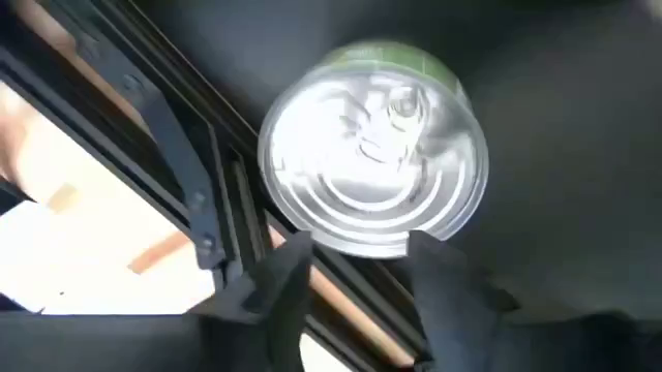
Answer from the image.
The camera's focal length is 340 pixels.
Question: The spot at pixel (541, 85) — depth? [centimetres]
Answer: about 12.9 centimetres

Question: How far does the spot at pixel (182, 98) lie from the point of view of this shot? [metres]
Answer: about 0.141 metres

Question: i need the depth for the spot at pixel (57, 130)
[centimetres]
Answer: about 16.6 centimetres

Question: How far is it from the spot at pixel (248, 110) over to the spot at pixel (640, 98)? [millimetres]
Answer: about 159 millimetres

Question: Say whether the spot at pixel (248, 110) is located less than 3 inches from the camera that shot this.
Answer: no

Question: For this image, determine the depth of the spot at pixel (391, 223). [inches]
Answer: about 5.2 inches

